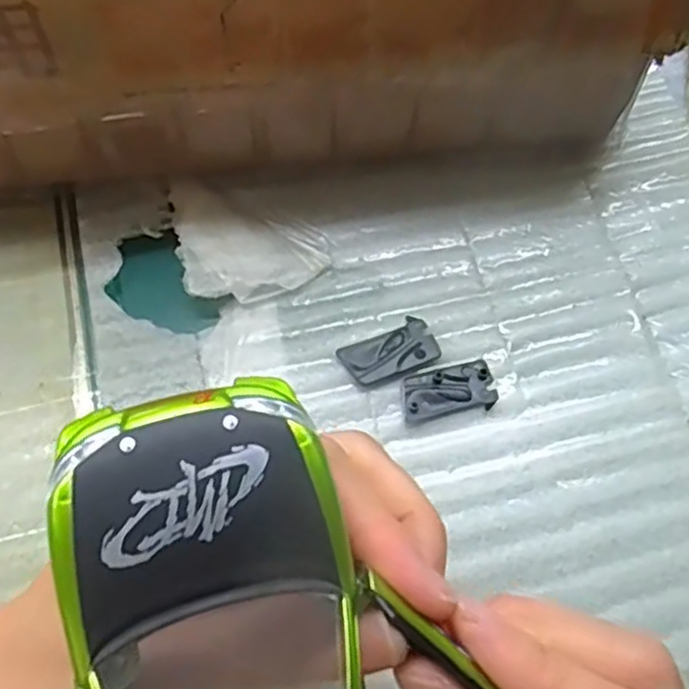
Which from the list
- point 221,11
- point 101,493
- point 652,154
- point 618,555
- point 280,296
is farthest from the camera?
point 652,154

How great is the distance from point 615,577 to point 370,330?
4.50 inches

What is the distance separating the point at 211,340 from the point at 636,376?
15.3cm

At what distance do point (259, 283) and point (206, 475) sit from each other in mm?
141

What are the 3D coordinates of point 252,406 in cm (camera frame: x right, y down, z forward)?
(-1.7, 1.2, 13.3)

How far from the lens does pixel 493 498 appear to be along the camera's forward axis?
23.5cm

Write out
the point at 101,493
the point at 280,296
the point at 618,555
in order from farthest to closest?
the point at 280,296
the point at 618,555
the point at 101,493

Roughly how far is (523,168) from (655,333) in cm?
8.4

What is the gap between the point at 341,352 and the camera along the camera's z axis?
0.252 metres

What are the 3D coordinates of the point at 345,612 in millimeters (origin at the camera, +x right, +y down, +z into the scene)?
(0, 48, 126)

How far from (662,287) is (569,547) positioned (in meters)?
0.108

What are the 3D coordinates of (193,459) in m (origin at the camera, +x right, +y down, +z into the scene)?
(-0.027, 0.021, 0.126)

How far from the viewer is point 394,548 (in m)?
0.137

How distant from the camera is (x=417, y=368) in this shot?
0.250m

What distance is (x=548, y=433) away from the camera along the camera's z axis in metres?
0.245

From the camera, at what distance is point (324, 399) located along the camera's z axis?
0.805 ft

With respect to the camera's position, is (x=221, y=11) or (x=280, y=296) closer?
(x=221, y=11)

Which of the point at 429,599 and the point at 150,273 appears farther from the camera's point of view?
the point at 150,273

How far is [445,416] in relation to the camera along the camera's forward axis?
245 mm

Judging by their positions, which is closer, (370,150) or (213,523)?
(213,523)

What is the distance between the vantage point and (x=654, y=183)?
0.290 meters

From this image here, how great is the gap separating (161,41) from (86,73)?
0.085ft

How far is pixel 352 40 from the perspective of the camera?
0.230 m
